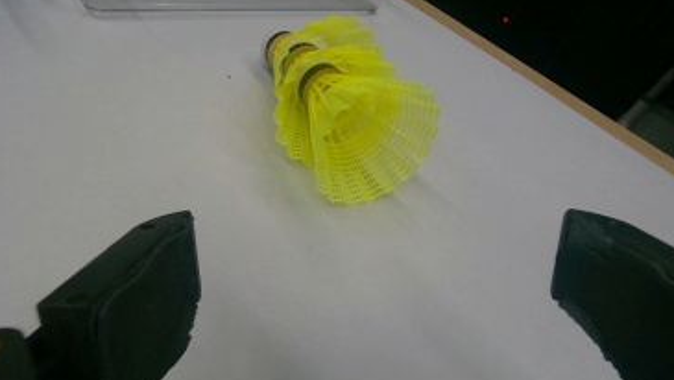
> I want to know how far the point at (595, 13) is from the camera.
1298 mm
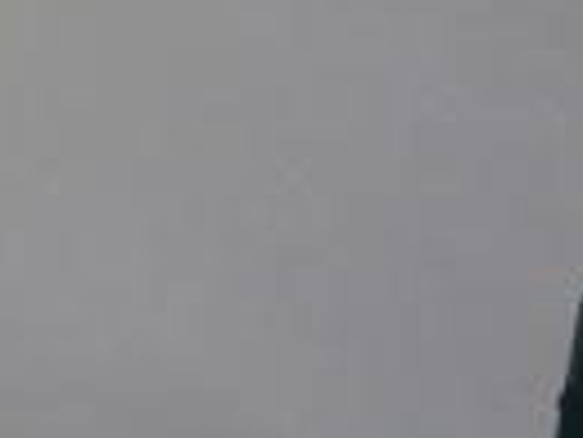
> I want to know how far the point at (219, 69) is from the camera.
244 mm
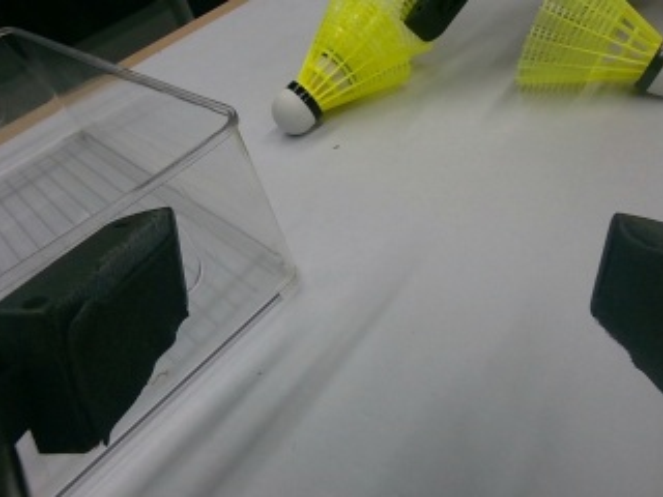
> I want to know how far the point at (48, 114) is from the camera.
378 mm
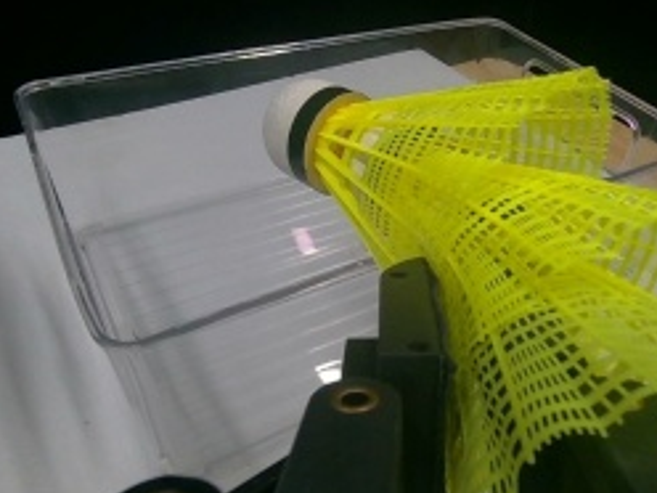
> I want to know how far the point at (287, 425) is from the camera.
220 mm
